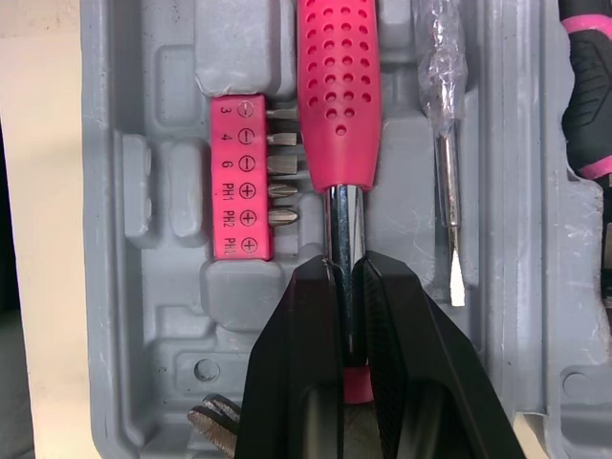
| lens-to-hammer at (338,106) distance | 9 cm |
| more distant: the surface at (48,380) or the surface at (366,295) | the surface at (48,380) |
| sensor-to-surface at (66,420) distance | 13 cm |
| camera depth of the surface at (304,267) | 9 cm |
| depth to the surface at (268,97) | 11 cm |
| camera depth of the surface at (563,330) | 11 cm |
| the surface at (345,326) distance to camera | 9 cm |
